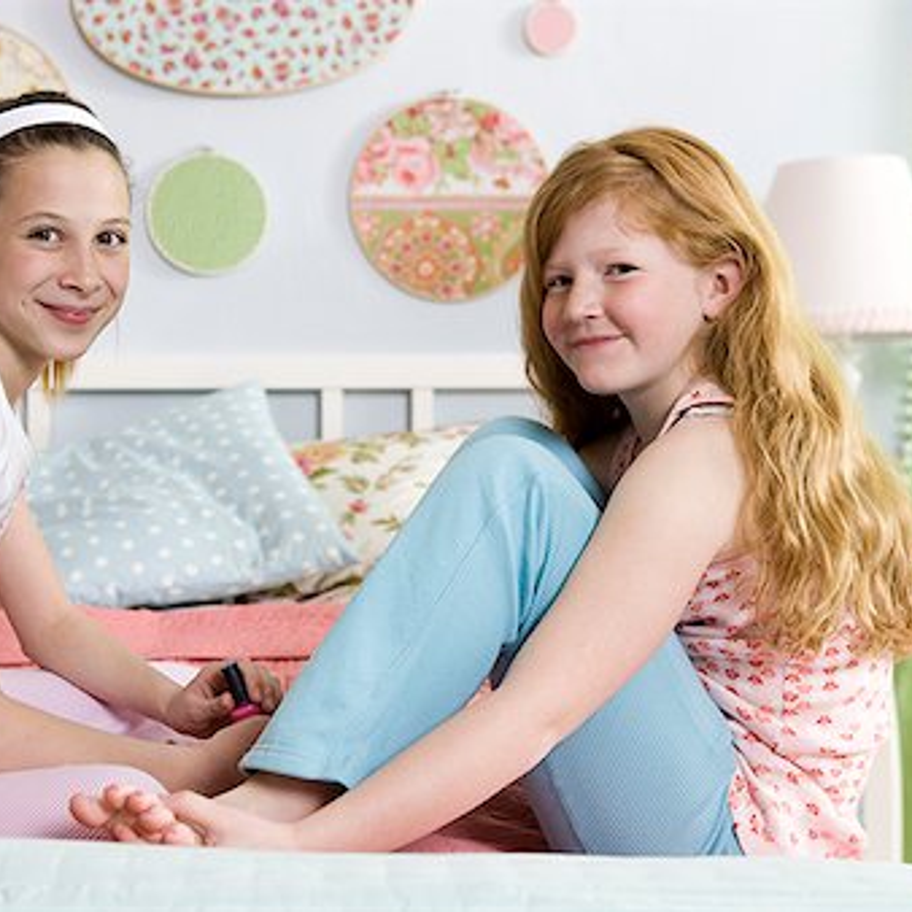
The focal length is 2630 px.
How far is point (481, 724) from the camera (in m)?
2.336
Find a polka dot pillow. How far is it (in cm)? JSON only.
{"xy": [184, 508], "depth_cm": 352.6}
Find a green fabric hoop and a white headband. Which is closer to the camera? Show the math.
Green fabric hoop: at (206, 214), depth: about 393.9 cm
White headband: at (12, 125), depth: about 258.7 cm
Compare the depths: 258.7 < 393.9
Answer: white headband
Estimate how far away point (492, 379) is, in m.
3.969
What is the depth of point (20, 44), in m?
3.922
